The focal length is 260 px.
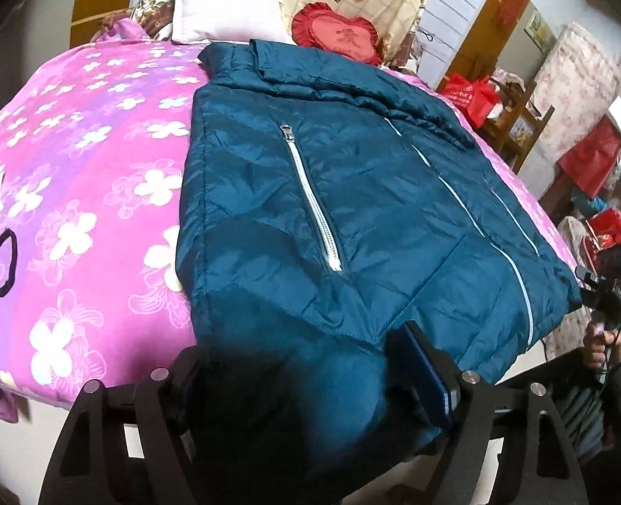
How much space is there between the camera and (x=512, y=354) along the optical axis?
0.14m

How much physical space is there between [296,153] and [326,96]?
6.35 inches

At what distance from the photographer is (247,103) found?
231 millimetres

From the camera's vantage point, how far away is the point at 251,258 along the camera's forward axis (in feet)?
0.40

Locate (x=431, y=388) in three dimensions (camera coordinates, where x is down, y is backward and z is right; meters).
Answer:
(0.043, -0.068, 0.038)

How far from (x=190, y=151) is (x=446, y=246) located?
0.20 meters

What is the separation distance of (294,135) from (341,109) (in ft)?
0.38

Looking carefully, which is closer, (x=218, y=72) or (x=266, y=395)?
(x=266, y=395)

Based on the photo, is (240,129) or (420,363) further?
(240,129)

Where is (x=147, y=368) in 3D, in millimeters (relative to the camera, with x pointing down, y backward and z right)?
(53, -96, -77)

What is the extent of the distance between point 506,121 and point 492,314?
1.54 meters

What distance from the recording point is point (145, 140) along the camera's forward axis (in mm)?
193

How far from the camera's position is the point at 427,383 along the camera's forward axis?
72 millimetres

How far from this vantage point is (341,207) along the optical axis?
0.581ft

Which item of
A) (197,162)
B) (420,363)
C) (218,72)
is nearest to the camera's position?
(420,363)

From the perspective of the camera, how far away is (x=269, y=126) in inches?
8.67

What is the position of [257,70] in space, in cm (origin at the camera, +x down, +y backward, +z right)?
(-23.6, -27.4, -6.9)

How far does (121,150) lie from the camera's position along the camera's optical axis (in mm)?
175

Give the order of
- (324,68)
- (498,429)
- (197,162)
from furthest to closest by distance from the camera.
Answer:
(324,68)
(197,162)
(498,429)

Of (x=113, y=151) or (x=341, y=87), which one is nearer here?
(x=113, y=151)

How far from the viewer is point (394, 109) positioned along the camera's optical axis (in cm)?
34.9

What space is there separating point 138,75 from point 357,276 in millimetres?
475

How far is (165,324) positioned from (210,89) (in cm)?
24.9
